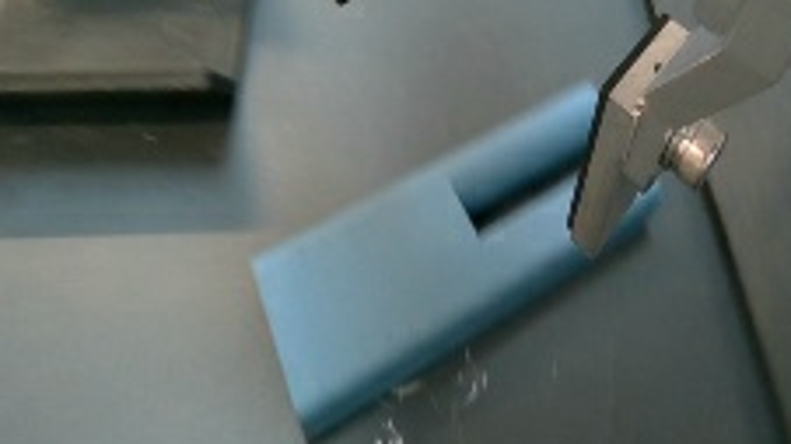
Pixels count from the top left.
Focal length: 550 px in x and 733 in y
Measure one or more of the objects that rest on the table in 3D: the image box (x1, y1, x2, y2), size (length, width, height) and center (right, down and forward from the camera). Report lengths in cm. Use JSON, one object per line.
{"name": "blue plastic block", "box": [256, 87, 595, 437], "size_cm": [14.3, 5.1, 2.0], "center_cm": [2.6, 0.4, 20.7]}

